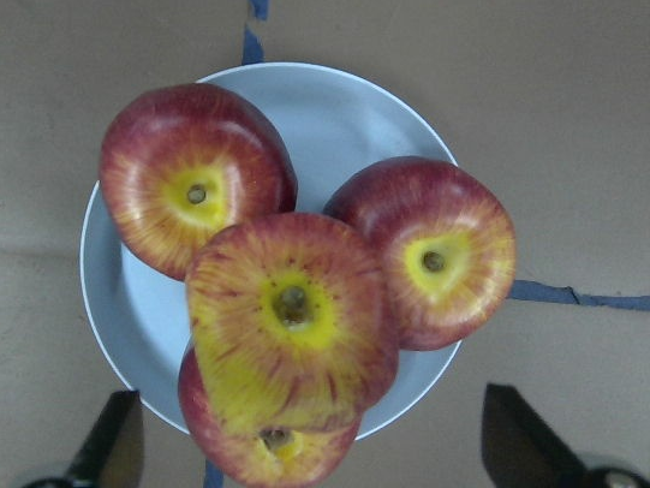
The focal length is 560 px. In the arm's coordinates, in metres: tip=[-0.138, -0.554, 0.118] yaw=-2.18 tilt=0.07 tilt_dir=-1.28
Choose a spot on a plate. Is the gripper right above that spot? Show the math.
Plate: at (339, 122)
Spot straight below the gripper: (309, 402)
Error right in the image ≈ 0.027 m
Error up in the image ≈ 0.089 m
Image right, in the arm's axes = (cos(yaw), sin(yaw)) = (cos(-2.18), sin(-2.18)) = (-0.572, -0.820)
Image up, in the arm's axes = (-sin(yaw), cos(yaw)) = (0.820, -0.572)
Move = error right × image right + error up × image up = 0.027 × (-0.572, -0.820) + 0.089 × (0.820, -0.572) = (0.058, -0.073) m
Target = tip + move = (-0.138, -0.554) + (0.058, -0.073) = (-0.080, -0.627) m
Length of the move = √(0.058² + (-0.073)²) = 0.093 m
Lined up (within 0.02 m)? 0.093 ≥ 0.02, so no
